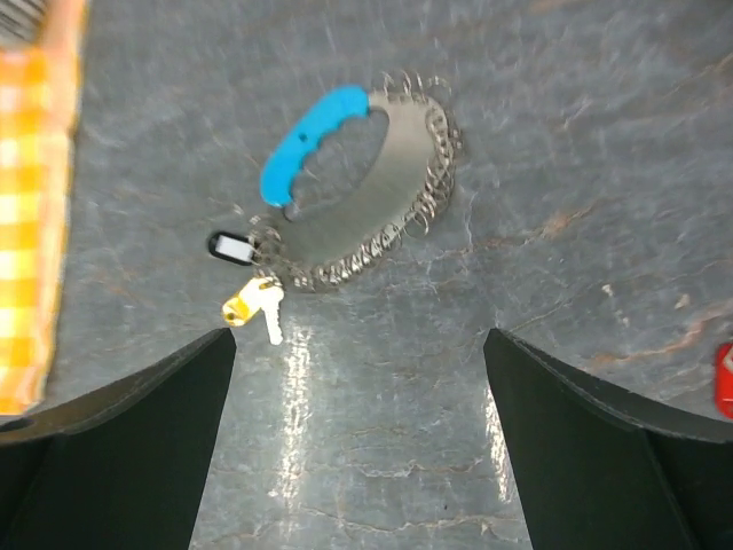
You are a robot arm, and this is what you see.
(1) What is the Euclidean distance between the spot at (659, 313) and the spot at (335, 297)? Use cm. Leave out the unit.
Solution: 22.8
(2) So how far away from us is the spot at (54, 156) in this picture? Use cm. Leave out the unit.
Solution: 40.4
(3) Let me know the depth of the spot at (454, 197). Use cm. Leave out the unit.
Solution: 33.6
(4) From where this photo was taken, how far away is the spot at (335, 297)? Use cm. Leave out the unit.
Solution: 34.7
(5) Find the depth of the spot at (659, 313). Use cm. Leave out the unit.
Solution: 30.2
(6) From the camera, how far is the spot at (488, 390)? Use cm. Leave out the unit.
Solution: 31.9
